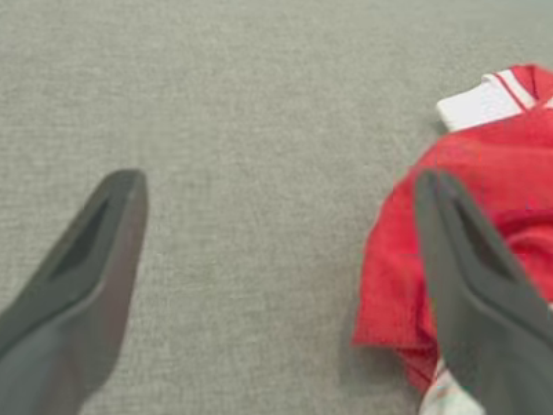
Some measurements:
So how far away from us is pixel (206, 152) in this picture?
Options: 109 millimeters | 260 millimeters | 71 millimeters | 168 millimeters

260 millimeters

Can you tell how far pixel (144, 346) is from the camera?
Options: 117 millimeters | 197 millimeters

197 millimeters

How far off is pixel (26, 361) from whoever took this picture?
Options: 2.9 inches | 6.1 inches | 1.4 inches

2.9 inches

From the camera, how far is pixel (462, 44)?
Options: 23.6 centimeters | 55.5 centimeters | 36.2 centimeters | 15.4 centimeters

36.2 centimeters

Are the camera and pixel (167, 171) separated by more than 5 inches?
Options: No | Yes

Yes

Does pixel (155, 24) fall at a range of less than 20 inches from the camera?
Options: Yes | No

Yes

